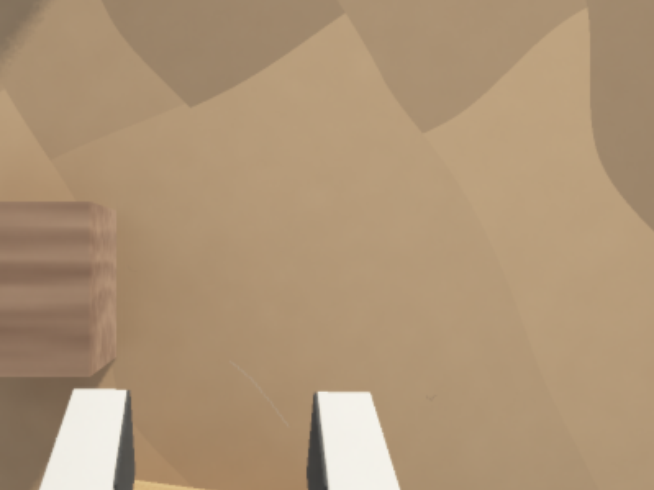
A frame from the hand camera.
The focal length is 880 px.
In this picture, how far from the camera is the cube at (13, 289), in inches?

6.2 in.

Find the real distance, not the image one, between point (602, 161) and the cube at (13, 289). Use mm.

127 mm.

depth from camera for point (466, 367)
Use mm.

196 mm.

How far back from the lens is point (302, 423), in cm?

19.3 cm.

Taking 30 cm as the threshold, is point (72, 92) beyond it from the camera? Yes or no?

No.

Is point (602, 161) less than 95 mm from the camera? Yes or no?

No.

